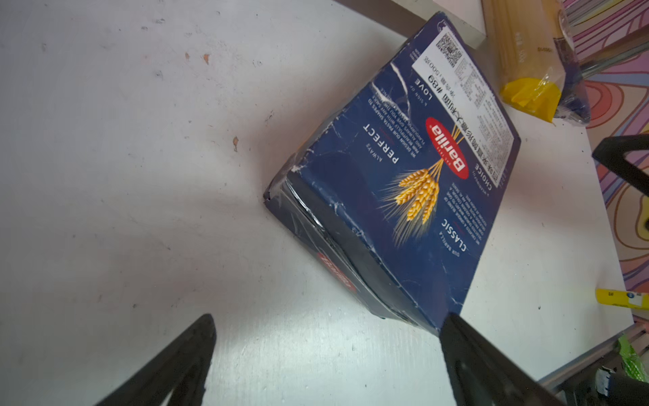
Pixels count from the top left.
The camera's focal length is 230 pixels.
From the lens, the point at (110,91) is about 13.8 centimeters away.
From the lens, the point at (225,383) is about 13.9 centimeters away.
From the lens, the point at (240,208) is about 16.0 centimeters away.
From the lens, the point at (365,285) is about 14.9 centimeters away.
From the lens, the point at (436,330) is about 13.1 centimeters away.
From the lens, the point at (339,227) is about 12.2 centimeters away.
